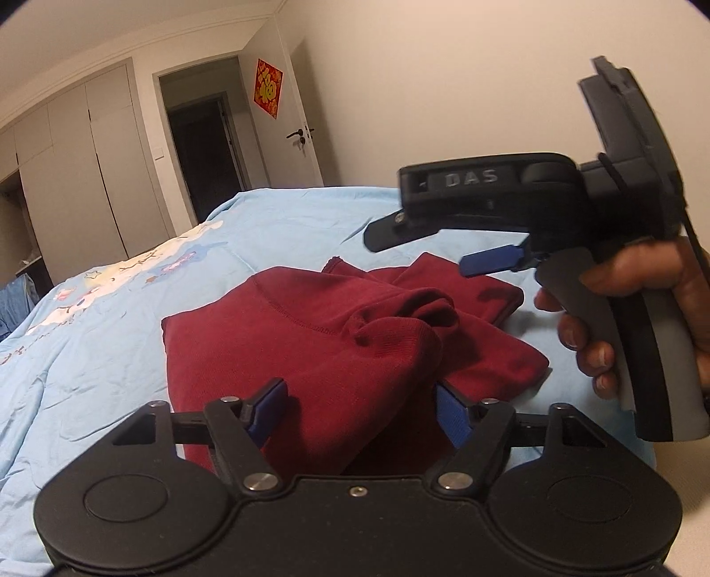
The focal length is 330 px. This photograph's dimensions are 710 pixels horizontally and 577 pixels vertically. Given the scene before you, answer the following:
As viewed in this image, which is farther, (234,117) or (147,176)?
(234,117)

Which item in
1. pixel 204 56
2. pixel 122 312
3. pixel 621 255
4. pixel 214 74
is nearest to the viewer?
pixel 621 255

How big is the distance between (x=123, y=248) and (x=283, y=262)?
2.699 meters

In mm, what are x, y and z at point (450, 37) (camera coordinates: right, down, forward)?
(458, -1368, 1272)

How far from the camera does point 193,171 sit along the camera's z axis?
3878 millimetres

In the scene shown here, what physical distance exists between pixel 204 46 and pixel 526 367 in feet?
11.516

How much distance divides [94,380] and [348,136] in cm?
250.6

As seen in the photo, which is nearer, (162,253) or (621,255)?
(621,255)

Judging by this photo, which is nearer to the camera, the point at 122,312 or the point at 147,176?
the point at 122,312

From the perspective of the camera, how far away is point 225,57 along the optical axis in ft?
7.610

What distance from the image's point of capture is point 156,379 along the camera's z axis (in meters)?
0.323

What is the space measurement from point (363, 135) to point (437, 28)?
1058 millimetres

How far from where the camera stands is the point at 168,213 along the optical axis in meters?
2.537

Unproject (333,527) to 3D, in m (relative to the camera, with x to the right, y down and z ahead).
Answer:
(-0.005, 0.041, 0.050)

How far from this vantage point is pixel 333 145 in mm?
2629

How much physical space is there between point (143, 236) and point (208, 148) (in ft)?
7.039

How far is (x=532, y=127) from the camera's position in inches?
48.29

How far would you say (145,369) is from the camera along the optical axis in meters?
0.350

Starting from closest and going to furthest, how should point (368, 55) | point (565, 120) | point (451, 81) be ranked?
point (565, 120) → point (451, 81) → point (368, 55)

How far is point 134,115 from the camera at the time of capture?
6.829ft

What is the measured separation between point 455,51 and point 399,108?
0.597 metres

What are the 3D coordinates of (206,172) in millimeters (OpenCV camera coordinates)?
(-2148, -1785, 3998)

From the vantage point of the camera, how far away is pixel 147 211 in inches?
95.26
